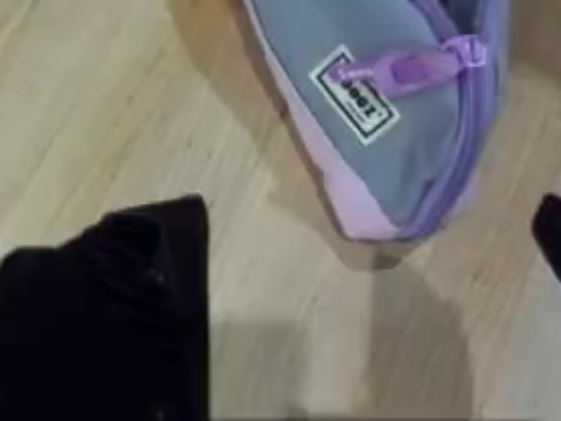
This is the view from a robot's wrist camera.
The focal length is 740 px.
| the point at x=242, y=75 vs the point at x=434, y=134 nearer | The point at x=434, y=134 |
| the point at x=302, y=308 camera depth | 33.8 centimetres |
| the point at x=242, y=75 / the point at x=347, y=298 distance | 11.9 centimetres |
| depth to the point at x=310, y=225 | 34.9 centimetres |
